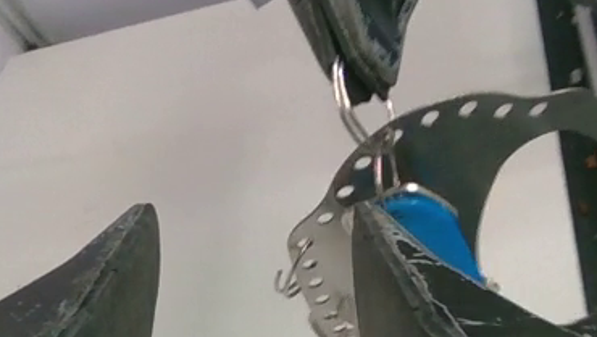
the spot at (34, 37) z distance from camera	0.999m
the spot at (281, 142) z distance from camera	0.665m
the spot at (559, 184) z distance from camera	0.534m
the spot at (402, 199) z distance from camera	0.152m
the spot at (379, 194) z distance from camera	0.157m
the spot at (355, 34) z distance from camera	0.147m
